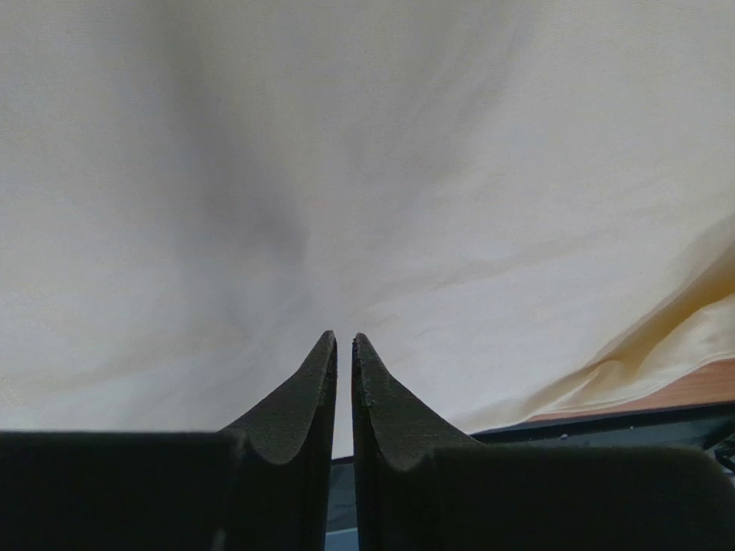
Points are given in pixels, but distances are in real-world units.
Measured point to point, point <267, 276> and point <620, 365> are 24.7 cm apart.
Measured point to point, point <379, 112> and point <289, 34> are 3.4 cm apart.
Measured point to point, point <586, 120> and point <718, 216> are 10.7 cm apart.
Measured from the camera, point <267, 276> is 18.0 cm away.
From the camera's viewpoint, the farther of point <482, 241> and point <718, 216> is point <718, 216>.
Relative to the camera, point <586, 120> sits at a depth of 16.7 cm.
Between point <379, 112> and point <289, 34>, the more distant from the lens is point <379, 112>.
